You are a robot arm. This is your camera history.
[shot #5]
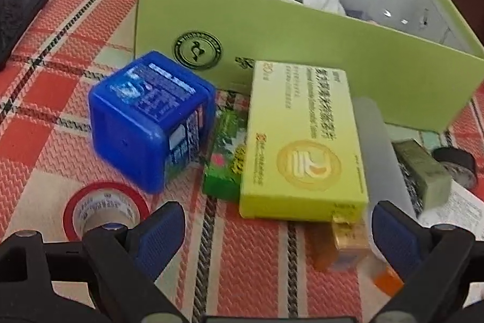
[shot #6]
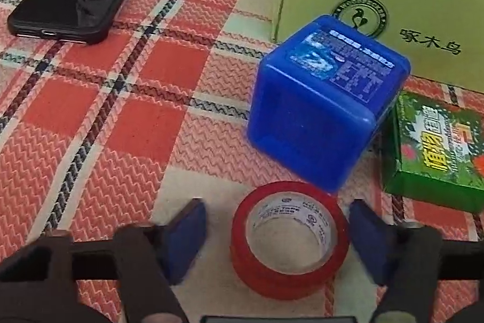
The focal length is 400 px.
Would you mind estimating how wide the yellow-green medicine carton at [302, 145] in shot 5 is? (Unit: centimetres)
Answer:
6.6
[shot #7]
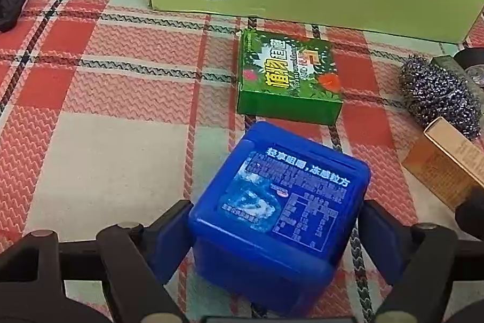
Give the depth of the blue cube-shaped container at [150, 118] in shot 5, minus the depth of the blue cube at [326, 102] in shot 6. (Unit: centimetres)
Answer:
4.1
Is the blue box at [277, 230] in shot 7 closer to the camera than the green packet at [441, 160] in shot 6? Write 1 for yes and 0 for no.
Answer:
1
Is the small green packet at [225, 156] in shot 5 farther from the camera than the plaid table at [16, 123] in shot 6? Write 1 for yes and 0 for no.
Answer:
1
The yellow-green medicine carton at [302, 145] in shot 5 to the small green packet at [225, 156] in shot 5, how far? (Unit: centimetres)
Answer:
4.7
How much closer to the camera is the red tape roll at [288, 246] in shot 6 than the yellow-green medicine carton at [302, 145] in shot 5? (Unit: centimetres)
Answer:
6.2
